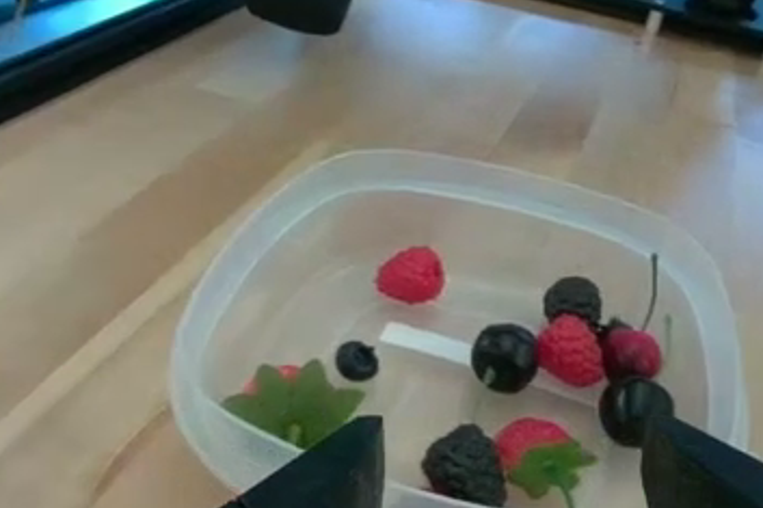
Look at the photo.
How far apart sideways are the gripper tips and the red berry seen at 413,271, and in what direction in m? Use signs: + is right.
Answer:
-0.021
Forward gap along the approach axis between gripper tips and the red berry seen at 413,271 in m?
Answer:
0.179
